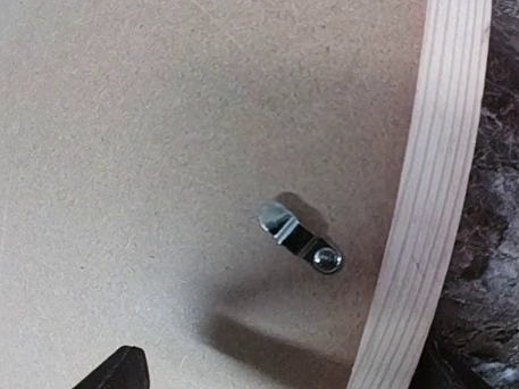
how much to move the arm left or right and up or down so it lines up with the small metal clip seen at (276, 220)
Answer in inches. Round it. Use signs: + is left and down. [0, -1]
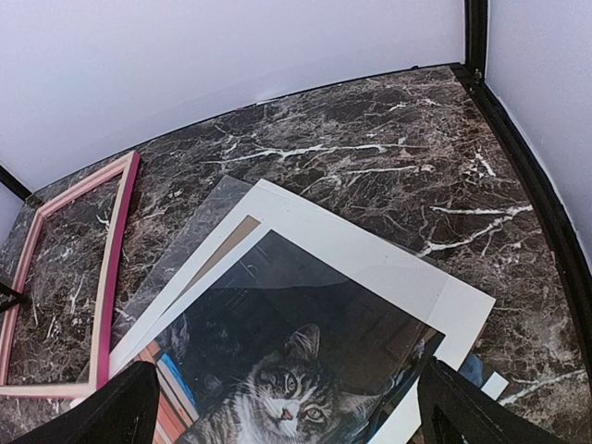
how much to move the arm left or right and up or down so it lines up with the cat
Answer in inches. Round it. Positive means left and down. [0, 6]
